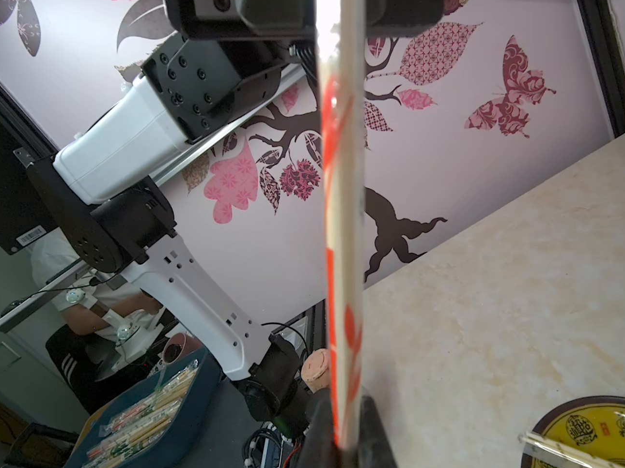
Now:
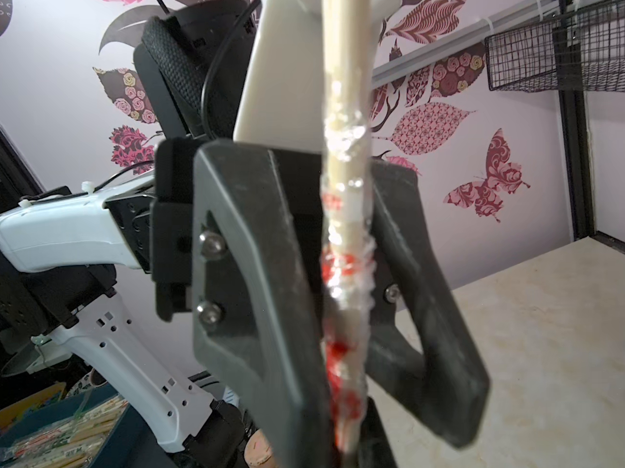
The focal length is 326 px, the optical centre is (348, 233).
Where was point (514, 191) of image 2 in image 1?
[539, 100]
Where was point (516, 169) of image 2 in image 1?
[538, 76]
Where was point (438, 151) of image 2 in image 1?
[450, 75]
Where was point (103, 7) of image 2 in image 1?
[113, 6]
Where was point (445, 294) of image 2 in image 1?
moved
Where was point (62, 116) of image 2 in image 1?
[97, 118]
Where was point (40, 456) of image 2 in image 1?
[132, 424]
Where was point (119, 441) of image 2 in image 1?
[195, 398]
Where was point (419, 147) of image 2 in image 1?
[430, 75]
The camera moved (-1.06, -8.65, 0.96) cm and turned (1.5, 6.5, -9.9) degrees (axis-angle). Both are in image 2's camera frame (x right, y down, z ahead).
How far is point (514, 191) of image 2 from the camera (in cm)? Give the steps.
Same point in image 1: (539, 100)
Lens distortion: small, but non-square pixels can throw off triangulation
Depth by eye: about 71.5 cm
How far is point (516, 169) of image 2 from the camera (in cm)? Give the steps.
Same point in image 1: (538, 76)
Lens distortion: small, but non-square pixels can throw off triangulation
Depth by eye: about 69.9 cm
